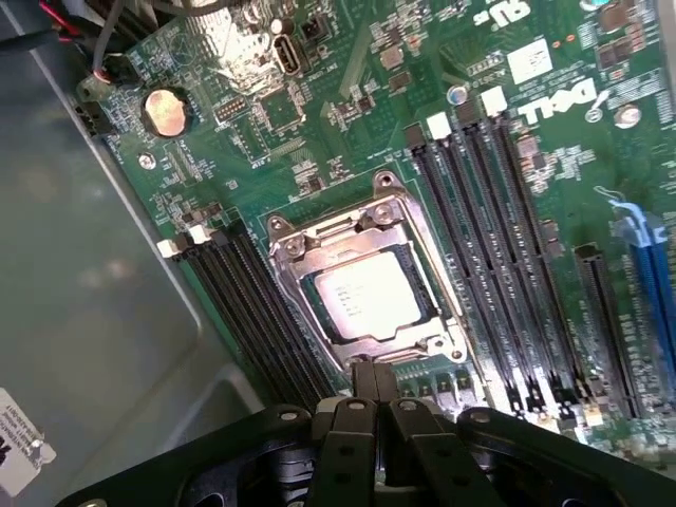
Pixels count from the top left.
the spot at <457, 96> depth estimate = 155mm.
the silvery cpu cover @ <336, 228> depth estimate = 187mm.
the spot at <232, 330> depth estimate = 225mm.
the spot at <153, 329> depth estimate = 196mm.
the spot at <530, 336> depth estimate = 192mm.
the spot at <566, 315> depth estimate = 187mm.
